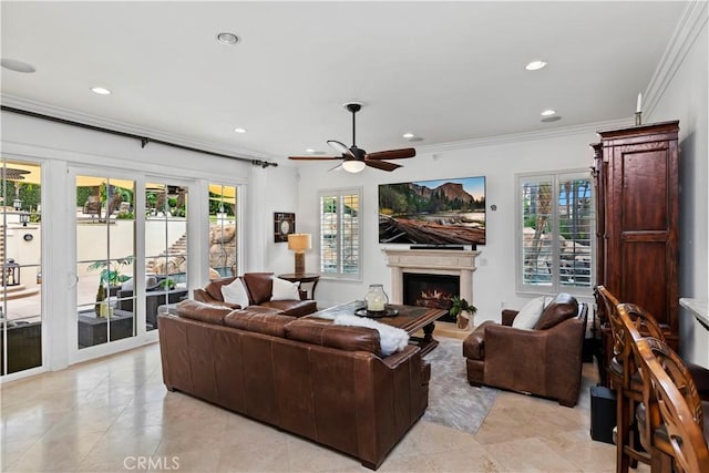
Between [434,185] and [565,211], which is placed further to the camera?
[434,185]

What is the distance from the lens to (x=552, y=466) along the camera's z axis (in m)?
2.44

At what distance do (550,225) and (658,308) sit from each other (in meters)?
2.68

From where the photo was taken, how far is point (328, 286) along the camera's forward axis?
729 cm

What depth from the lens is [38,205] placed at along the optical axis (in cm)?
412

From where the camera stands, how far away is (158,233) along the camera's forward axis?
5.30m

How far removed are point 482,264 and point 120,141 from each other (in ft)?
17.3

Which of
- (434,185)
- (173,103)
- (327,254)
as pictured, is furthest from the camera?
(327,254)

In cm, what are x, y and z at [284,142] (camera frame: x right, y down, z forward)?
(-108, -145, 582)

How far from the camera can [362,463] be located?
2.44 m

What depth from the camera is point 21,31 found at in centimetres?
257

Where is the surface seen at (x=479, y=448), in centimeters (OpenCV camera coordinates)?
(88, 149, 266)

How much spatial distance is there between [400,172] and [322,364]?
4556 millimetres

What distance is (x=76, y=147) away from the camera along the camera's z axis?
14.3 ft

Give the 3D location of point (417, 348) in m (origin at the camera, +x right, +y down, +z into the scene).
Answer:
(0.47, 0.84, 2.83)

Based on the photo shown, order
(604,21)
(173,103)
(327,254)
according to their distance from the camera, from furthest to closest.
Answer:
(327,254) > (173,103) > (604,21)

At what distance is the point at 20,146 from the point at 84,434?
3.00 metres

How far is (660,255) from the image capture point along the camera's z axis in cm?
274

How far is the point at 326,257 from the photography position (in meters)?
7.36

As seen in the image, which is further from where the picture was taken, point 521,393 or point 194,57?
point 521,393

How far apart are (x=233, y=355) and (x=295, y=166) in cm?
516

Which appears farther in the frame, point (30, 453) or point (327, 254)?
point (327, 254)

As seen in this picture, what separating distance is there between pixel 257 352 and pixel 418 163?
14.7ft
